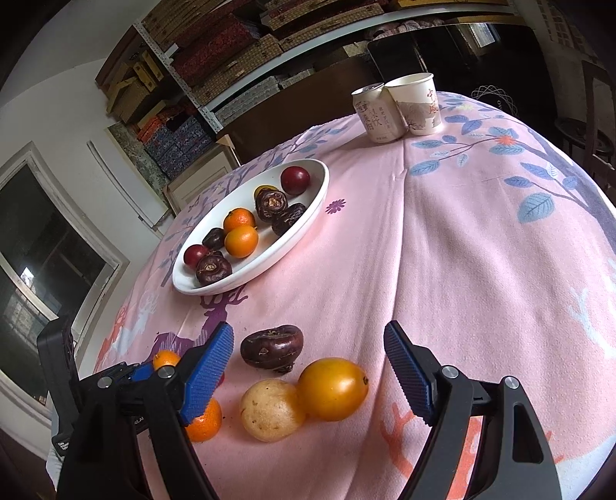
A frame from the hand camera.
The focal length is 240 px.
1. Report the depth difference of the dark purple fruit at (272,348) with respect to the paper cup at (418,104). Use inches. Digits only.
-3.8
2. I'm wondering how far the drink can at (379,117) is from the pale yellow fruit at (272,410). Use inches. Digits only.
14.2
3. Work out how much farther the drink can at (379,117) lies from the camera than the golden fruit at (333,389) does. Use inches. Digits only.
7.1
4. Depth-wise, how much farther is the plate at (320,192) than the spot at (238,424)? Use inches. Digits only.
3.5
